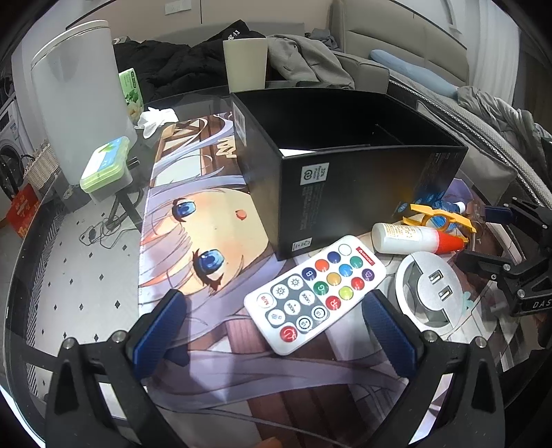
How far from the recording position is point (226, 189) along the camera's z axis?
0.177 m

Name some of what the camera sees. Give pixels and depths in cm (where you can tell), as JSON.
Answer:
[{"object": "tall white appliance", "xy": [76, 103]}, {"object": "white cup", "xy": [246, 63], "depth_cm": 29.2}, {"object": "green case", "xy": [106, 165], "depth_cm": 14.9}, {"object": "open black box", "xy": [345, 179], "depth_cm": 9.6}, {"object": "round silver USB hub", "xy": [428, 289], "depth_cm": 9.9}, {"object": "red cap", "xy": [449, 242], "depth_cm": 12.0}]

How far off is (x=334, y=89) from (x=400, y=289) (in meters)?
0.181

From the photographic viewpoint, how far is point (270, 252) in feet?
0.452

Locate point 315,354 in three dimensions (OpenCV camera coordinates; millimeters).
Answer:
(21, 66, 96)

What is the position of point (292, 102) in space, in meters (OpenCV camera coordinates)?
(0.016, -0.115, 0.167)

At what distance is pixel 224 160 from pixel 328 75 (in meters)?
0.817

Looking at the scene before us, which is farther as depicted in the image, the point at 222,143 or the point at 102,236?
the point at 102,236

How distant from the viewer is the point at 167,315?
86 millimetres

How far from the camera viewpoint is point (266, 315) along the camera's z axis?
10.4 centimetres

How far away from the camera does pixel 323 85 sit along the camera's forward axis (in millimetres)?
480

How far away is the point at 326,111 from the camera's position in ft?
0.601

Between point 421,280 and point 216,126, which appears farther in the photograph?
point 216,126

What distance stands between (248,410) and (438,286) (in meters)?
0.130

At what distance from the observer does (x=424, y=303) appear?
94 mm

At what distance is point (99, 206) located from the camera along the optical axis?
0.783m

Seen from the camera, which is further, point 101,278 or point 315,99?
point 101,278

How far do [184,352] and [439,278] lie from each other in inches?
6.28
